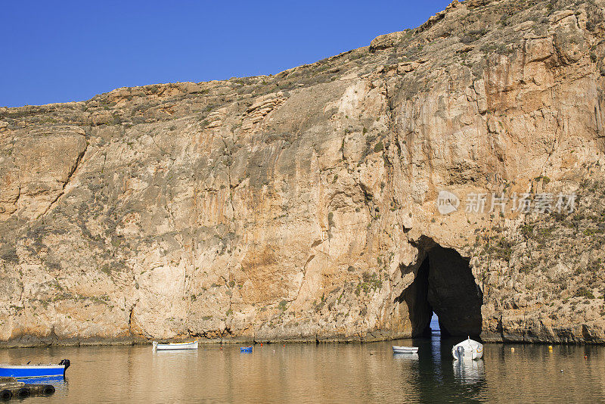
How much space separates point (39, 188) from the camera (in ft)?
221

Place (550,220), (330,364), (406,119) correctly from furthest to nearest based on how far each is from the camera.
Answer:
(406,119)
(550,220)
(330,364)

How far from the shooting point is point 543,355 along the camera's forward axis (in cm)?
3766

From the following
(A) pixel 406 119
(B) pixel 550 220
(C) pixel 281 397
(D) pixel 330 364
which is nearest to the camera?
(C) pixel 281 397

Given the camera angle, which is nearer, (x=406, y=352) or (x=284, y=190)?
(x=406, y=352)

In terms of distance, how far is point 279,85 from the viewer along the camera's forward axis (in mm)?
73875

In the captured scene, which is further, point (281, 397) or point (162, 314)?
point (162, 314)

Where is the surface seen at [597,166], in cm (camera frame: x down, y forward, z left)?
(-275, 4709, -2309)

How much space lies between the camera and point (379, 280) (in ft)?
174

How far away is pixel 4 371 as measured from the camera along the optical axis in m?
35.3

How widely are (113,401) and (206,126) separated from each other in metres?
44.5

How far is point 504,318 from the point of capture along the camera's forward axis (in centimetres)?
4478

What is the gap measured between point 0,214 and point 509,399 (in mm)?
60088

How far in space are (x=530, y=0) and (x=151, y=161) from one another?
1711 inches

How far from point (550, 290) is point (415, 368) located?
13.6 metres

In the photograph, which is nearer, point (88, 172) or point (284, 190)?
point (284, 190)

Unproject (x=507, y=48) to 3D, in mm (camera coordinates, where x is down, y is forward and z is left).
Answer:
(-13349, 52250, -17810)

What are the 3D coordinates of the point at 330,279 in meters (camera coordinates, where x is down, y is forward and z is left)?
(7.11, 55.25, -2.53)

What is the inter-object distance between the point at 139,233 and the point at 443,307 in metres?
32.6

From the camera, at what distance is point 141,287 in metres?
60.0

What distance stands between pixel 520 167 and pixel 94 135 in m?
49.2

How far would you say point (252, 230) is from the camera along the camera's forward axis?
59406mm

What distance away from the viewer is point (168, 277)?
6047 centimetres
